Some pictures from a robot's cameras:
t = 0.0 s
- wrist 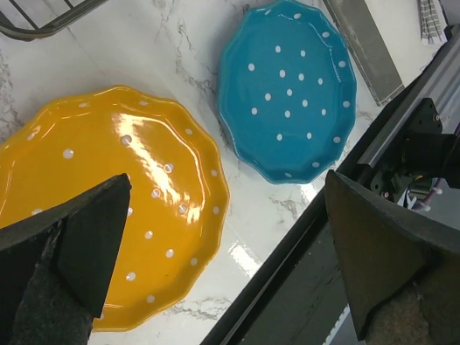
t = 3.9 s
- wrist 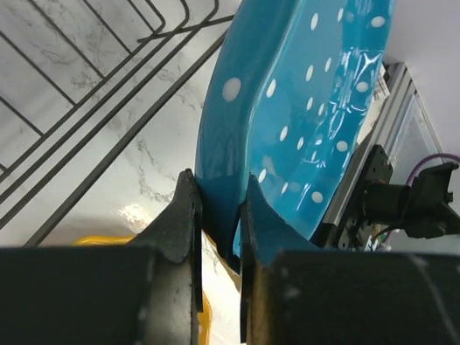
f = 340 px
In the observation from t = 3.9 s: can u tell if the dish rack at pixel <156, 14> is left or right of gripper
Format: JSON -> {"answer": "left"}
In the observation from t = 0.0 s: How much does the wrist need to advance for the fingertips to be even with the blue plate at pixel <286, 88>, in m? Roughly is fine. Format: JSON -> {"answer_m": 0.20}
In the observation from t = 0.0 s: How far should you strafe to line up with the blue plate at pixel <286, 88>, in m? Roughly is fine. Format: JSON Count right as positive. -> {"right_m": 0.07}
